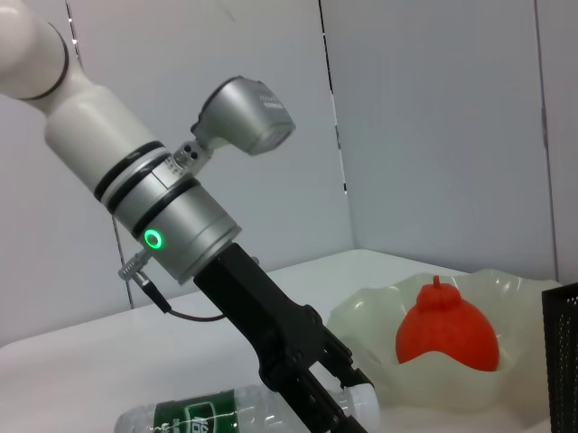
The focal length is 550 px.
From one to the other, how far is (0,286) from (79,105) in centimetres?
52.5

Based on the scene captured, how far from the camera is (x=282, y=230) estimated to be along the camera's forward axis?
942 mm

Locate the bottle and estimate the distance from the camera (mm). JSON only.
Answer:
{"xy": [212, 417], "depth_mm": 349}

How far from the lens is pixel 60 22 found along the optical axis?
2.491 feet

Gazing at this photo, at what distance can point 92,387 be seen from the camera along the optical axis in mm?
562

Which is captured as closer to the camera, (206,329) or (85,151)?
(85,151)

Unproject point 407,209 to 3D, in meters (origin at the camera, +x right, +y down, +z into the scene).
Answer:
(0.177, -0.013, 0.858)

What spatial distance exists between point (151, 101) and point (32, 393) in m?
0.441

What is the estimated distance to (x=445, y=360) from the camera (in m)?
0.387

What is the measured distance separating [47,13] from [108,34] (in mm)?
82

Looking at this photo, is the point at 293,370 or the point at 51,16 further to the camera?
the point at 51,16

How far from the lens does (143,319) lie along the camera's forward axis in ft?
2.520

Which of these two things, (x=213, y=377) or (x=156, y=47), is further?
(x=156, y=47)

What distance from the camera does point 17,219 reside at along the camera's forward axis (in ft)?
2.506

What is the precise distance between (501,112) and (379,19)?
0.834 feet

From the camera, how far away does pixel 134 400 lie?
51.7 cm

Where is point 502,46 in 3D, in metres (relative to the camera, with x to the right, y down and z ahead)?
(0.243, -0.201, 0.647)

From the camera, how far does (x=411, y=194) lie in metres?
0.843
